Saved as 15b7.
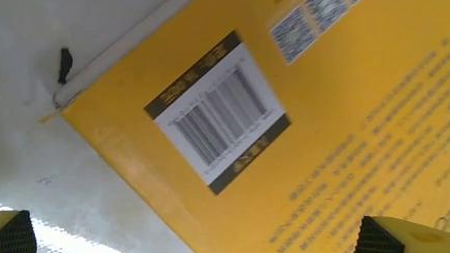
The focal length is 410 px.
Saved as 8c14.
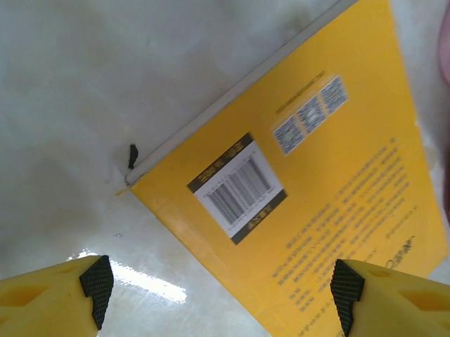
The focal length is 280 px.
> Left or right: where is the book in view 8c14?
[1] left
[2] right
2
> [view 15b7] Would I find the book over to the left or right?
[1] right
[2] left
1
